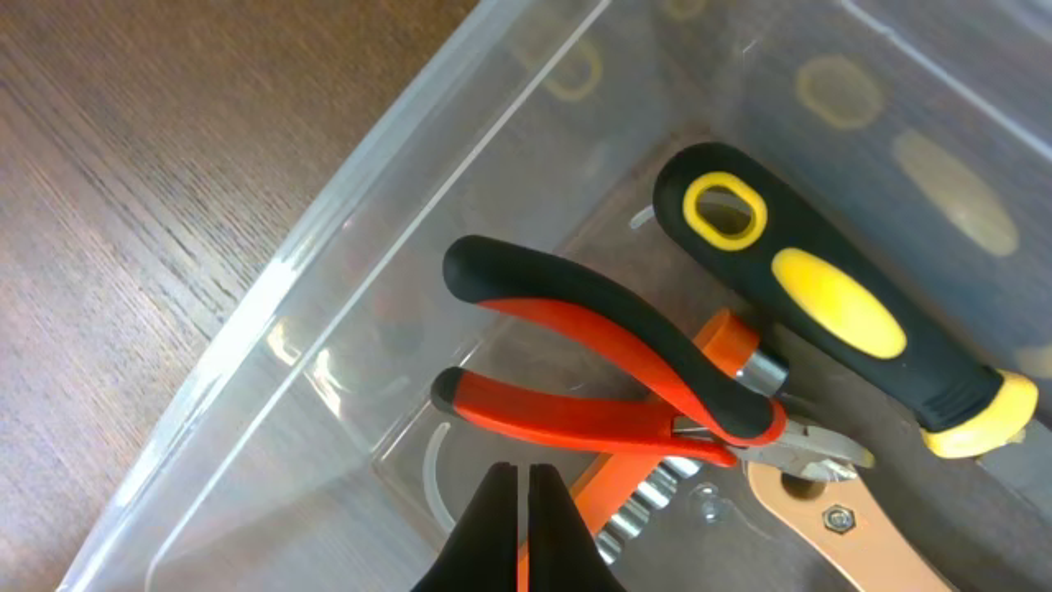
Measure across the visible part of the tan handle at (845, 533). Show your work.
True size ≈ 1.9 cm
Edge pixels: (826, 556), (875, 500)
Apparent size = √((875 - 826)² + (556 - 500)²) = 74 px
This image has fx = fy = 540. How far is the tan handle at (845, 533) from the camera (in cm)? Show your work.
Depth = focal length × true size / apparent size = 540 × 1.9 / 74 = 13.9 cm
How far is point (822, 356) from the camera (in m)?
0.150
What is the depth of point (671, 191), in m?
0.137
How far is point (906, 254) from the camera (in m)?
0.144
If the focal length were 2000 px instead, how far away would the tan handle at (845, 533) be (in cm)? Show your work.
Depth = focal length × true size / apparent size = 2000 × 1.9 / 74 = 51.4 cm
